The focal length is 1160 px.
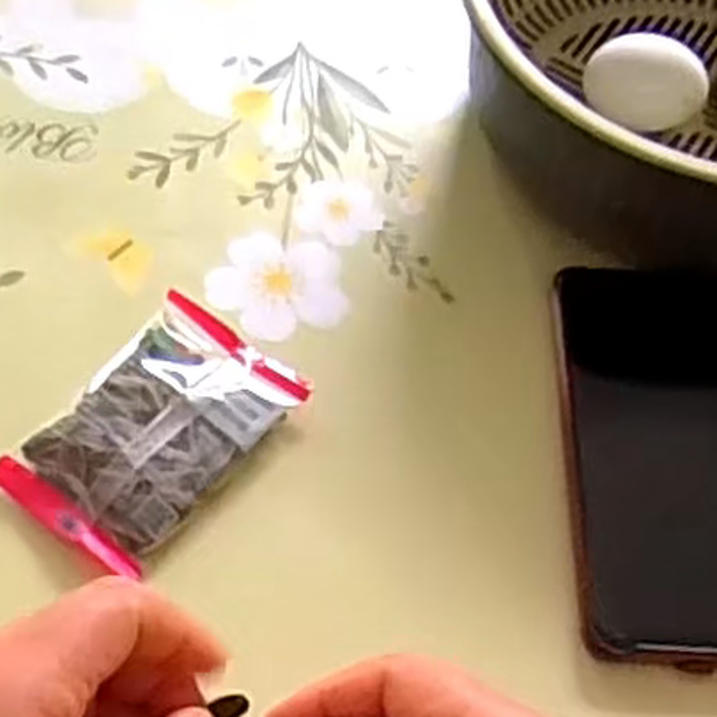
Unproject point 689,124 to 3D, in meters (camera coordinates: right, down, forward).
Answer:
(0.145, -0.102, 0.536)

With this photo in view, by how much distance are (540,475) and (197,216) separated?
180 mm

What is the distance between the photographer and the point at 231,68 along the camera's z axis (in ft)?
1.791

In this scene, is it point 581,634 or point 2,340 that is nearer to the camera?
point 581,634

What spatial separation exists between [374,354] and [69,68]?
0.204 meters

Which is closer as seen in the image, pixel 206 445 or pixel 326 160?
pixel 206 445

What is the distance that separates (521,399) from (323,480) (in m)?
0.085

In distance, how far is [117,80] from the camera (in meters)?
0.535

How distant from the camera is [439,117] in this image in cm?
53.9

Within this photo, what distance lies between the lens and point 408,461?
43.7cm

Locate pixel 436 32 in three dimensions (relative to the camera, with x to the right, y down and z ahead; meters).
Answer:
(0.036, -0.155, 0.579)

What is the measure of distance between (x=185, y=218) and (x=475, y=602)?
0.203 metres

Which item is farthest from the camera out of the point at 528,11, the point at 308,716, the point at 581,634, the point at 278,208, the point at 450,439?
the point at 528,11

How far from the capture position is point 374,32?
0.575m

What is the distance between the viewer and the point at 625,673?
15.41 inches

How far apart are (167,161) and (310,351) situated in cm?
11.7

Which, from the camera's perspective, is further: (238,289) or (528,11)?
(528,11)

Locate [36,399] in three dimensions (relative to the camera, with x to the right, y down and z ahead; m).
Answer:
(-0.122, 0.015, 0.430)

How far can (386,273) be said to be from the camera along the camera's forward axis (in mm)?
484

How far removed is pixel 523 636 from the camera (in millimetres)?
399

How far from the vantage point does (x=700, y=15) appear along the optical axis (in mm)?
596

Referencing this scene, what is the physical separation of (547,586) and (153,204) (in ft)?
0.752

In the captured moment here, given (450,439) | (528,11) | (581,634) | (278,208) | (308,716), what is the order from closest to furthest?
(308,716), (581,634), (450,439), (278,208), (528,11)
